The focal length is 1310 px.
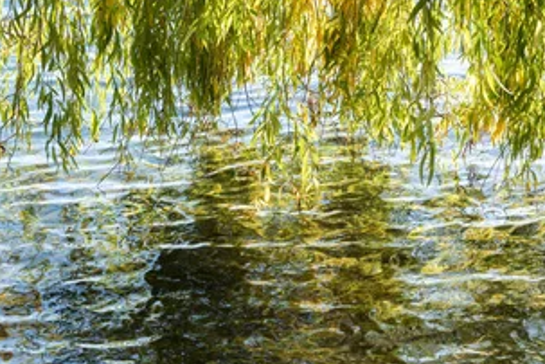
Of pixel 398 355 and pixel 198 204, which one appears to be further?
pixel 198 204

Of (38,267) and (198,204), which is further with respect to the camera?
(198,204)

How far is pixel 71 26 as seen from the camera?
6.15 meters

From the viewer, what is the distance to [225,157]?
10.9 m

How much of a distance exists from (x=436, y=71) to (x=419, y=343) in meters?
1.71

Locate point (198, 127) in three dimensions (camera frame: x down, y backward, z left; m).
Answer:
(-0.30, -7.22, 0.40)

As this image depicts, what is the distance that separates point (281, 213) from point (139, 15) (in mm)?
3220

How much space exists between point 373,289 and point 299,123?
1.03 m

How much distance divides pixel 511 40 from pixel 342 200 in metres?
3.63

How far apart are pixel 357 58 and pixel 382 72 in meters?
0.17

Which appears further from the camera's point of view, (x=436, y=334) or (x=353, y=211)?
(x=353, y=211)

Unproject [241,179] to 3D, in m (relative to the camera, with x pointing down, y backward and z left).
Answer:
(-0.02, -10.10, 0.24)

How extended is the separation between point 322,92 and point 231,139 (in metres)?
4.92

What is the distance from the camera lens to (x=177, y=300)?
7258 mm

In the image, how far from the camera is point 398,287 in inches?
289

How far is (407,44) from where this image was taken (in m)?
6.19

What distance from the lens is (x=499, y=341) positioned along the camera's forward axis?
6.46 metres

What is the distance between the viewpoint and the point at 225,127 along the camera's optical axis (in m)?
12.3

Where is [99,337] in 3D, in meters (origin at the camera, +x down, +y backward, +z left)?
(0.80, -6.69, 0.88)

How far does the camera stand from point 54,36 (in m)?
6.07

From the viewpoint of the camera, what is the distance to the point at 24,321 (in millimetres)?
6969

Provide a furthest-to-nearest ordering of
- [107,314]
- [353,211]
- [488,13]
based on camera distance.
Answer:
1. [353,211]
2. [107,314]
3. [488,13]

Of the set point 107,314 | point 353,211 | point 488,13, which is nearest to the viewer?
point 488,13
